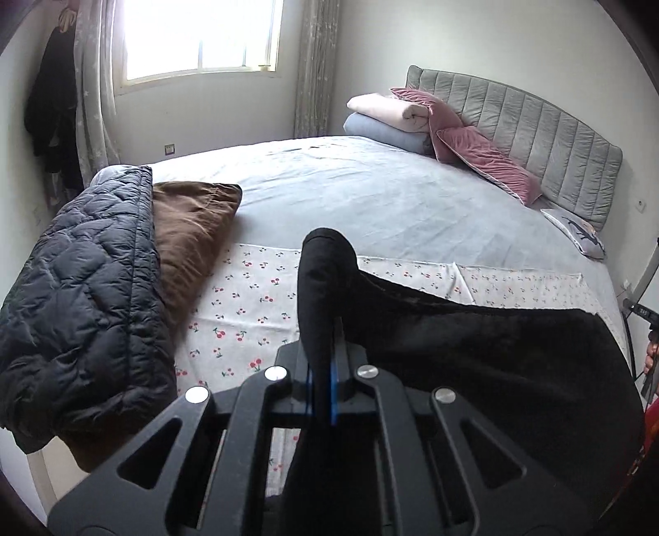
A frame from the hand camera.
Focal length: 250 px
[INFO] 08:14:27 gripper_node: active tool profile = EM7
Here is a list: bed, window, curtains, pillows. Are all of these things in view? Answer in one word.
Yes
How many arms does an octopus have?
An octopus has eight arms.
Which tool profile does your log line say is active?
Tool profile EM7
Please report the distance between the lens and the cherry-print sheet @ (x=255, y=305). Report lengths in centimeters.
33.2
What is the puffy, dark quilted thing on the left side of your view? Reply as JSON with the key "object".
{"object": "quilted jacket"}
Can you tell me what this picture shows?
A gripper holds up a piece of black fabric over a bed in a bedroom, with a dark quilted item and a brown one lying on the left and a bright window behind.
